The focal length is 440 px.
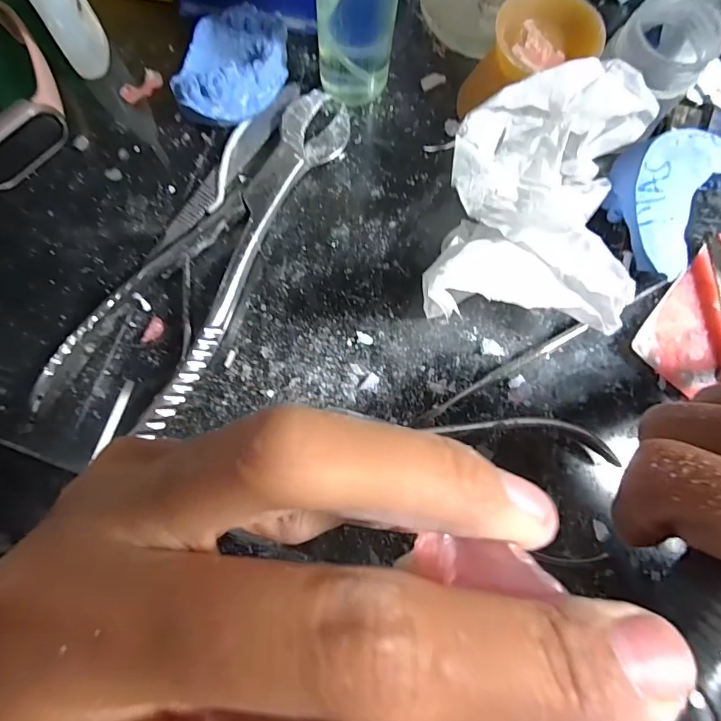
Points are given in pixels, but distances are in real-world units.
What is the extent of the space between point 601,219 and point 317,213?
137 millimetres

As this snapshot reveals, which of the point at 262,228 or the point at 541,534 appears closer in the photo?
the point at 541,534

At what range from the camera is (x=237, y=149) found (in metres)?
0.210

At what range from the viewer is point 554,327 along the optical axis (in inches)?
8.11

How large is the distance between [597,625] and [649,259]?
0.180 m

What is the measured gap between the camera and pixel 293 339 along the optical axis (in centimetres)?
20.2

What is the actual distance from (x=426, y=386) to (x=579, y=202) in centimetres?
11.0

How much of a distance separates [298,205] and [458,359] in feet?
0.349

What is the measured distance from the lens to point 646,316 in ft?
0.682

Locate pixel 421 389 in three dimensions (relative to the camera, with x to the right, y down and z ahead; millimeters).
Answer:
(27, 12, 199)

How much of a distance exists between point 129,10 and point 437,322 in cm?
23.6

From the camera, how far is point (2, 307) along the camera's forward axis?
0.198m

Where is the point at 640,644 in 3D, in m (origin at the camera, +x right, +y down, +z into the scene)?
(0.038, 0.038, 0.065)

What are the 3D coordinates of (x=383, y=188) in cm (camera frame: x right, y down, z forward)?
(1.1, -8.5, 21.4)

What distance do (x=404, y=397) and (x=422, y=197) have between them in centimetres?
9.8

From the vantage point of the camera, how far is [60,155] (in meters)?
0.209

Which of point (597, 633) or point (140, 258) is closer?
point (597, 633)

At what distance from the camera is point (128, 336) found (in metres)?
0.201

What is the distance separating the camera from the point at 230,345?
0.648 feet

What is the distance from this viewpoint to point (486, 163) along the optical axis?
0.180m

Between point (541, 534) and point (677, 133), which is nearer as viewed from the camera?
point (541, 534)
